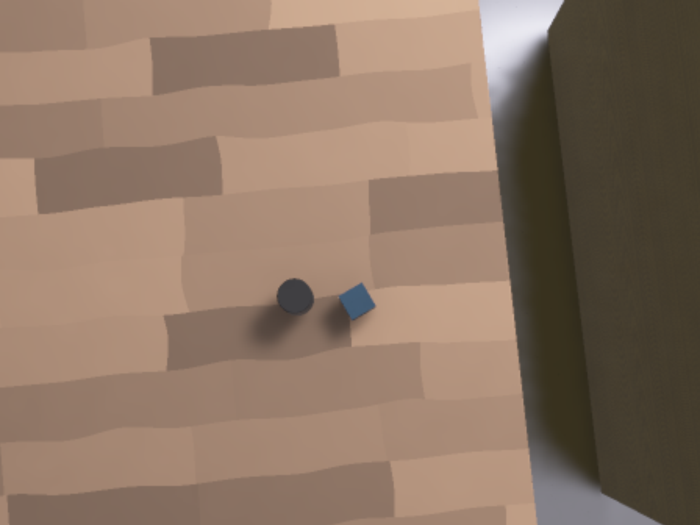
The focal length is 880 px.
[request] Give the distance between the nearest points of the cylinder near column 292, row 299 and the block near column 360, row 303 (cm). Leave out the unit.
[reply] 2.4
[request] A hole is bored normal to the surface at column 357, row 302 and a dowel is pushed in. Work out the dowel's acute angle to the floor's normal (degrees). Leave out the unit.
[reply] 0
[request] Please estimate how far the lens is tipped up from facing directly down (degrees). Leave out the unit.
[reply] 7
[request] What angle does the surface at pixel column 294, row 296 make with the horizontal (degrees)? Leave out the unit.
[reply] 0
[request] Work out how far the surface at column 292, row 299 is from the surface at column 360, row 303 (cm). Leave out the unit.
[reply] 6.4
